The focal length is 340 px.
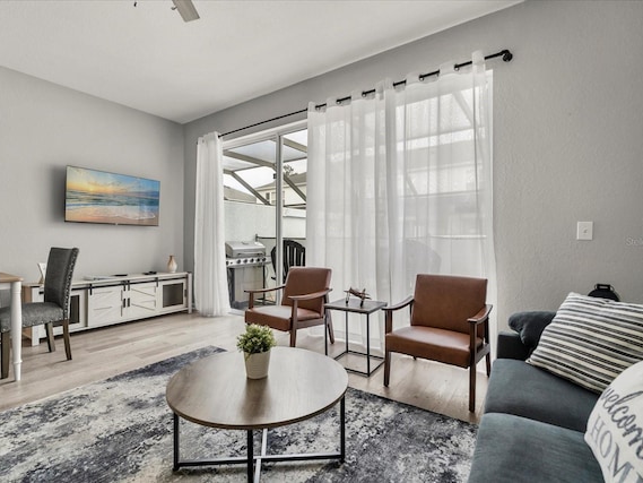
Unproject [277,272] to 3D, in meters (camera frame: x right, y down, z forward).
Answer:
(-0.56, 0.39, 4.25)

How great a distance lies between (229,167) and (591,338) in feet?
14.4

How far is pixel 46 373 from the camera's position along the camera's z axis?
2.54 meters

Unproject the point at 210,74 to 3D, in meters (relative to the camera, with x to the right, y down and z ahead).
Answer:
(-1.20, -1.81, 3.61)

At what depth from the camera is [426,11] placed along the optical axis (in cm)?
268

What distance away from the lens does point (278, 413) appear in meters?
1.25

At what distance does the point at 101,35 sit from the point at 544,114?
3.64 metres

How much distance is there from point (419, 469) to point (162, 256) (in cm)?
448

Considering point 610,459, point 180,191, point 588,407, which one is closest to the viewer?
point 610,459

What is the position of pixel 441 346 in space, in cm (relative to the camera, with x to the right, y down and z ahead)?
(72, 63, 208)

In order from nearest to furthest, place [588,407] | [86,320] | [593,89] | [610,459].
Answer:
[610,459]
[588,407]
[593,89]
[86,320]

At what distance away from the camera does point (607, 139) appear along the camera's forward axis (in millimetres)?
2293

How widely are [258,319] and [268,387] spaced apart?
1.51m

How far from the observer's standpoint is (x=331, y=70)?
11.7ft

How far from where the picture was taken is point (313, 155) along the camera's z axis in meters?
3.57

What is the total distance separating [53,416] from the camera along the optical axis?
6.26ft

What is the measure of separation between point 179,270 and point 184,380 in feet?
12.9

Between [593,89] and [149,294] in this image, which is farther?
[149,294]

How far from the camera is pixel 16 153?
3456 mm

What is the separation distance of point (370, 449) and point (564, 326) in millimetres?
1081

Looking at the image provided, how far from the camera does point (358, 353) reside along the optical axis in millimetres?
3109

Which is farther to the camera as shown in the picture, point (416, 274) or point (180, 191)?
point (180, 191)
